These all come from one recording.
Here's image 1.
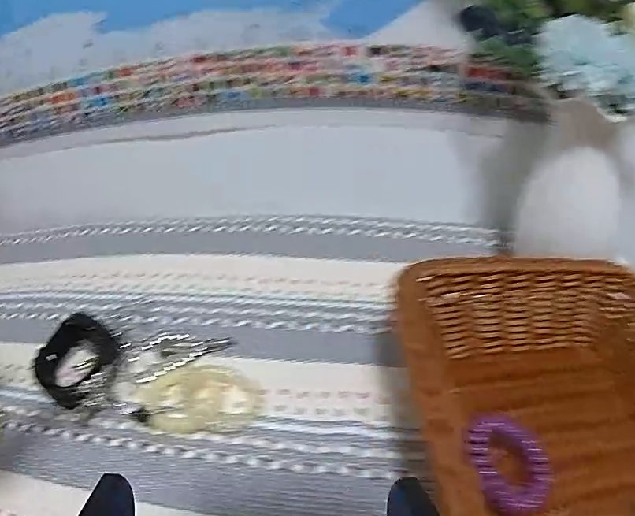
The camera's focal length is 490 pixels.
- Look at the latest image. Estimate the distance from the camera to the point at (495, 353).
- around 30.7 cm
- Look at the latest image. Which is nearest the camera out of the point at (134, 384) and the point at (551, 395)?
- the point at (551, 395)
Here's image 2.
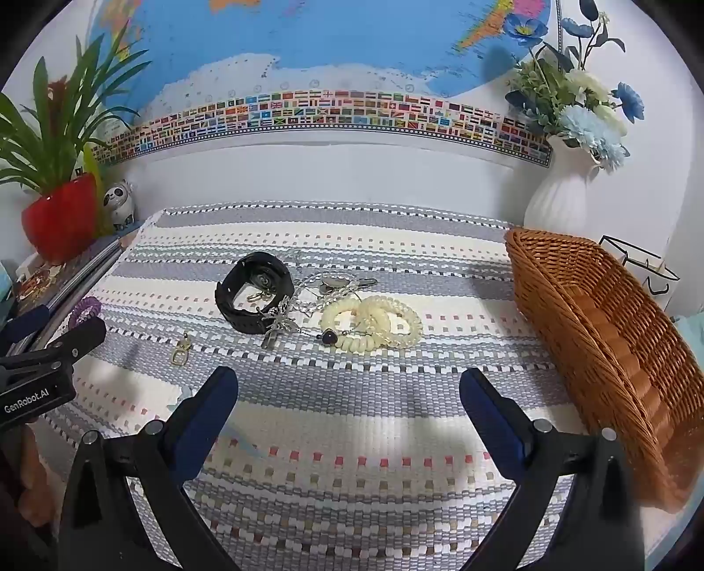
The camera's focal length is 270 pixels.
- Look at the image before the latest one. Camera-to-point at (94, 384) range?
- around 28.9 cm
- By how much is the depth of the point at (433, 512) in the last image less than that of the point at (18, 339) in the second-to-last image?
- 25.6 cm
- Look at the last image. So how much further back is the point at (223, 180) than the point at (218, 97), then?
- around 8.6 cm
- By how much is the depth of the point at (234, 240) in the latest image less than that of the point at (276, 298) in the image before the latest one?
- 7.3 cm
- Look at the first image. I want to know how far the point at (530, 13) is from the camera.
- around 30.4 cm
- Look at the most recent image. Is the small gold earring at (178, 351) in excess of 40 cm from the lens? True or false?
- false
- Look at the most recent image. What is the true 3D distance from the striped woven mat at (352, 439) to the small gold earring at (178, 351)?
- around 15.2 cm
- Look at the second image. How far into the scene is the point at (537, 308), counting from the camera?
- around 18.7 cm
